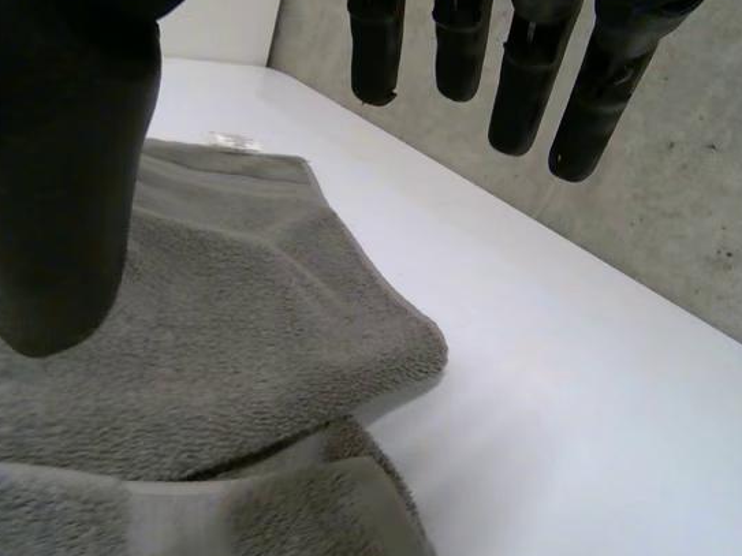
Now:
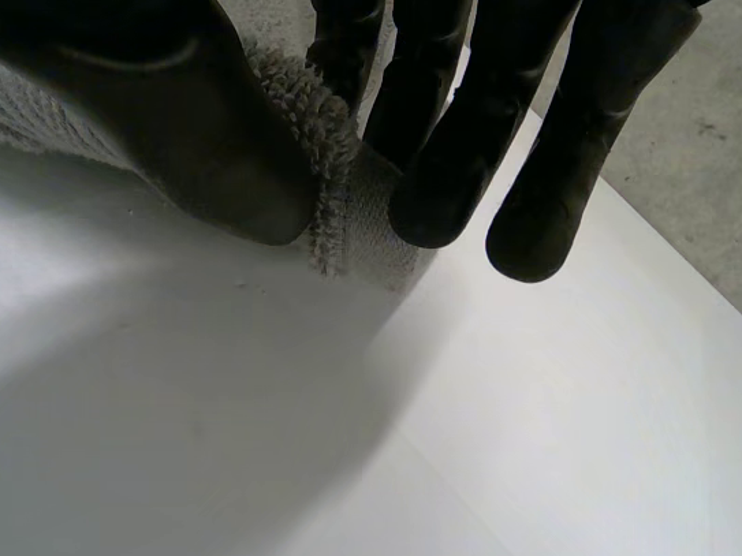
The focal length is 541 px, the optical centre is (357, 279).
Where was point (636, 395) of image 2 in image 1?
out of view
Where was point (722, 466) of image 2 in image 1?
out of view
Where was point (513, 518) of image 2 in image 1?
out of view
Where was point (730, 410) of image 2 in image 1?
out of view
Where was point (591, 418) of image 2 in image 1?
out of view
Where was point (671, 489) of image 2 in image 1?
out of view
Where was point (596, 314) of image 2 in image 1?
out of view
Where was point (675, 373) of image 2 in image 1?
out of view
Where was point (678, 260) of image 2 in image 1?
out of view
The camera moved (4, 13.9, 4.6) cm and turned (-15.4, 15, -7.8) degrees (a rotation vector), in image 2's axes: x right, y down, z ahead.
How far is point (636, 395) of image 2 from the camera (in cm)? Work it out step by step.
Match in image 1: out of view, so can't triangulate
Depth by eye ≈ 30.2 cm
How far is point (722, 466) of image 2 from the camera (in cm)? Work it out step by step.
Match in image 1: out of view, so can't triangulate
Depth by eye ≈ 31.7 cm
